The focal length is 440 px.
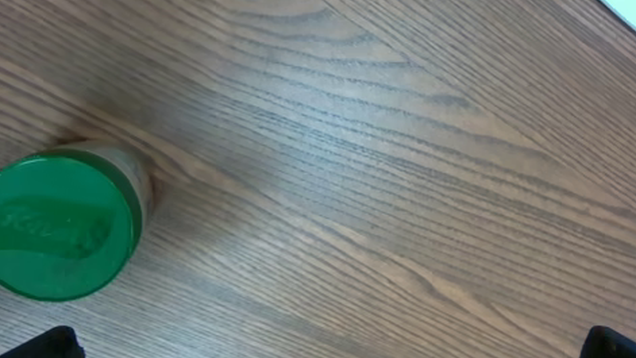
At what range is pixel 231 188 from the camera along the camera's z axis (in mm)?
283

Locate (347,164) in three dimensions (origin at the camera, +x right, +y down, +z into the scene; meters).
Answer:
(0.020, -0.010, 0.299)

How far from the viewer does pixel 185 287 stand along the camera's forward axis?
0.285 metres

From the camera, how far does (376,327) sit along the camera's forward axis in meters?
0.324

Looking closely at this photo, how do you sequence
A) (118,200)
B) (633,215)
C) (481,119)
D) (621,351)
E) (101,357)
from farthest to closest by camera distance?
(633,215), (481,119), (101,357), (118,200), (621,351)

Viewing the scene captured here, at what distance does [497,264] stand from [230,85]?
0.787ft

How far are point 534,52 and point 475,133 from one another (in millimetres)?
71

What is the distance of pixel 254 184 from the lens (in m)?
0.286

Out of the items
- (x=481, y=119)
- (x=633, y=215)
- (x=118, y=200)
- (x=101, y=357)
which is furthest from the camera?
(x=633, y=215)

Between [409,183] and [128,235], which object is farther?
[409,183]

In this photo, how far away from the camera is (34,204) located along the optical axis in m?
0.178

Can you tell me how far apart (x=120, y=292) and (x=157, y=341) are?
0.137 ft

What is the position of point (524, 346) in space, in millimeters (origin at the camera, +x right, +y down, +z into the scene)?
(171, 139, 361)

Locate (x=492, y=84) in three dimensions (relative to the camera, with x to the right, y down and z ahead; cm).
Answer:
(12.3, -6.7, 31.7)

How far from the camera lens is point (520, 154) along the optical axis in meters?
0.331

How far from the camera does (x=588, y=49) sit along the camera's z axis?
33.1 cm

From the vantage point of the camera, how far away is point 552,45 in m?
0.324

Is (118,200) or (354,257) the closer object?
(118,200)

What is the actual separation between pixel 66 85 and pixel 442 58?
0.238 m

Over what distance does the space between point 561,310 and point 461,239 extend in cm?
11.9

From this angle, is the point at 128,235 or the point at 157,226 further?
the point at 157,226

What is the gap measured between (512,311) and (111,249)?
0.306 metres

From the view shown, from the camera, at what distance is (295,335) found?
31.0 cm
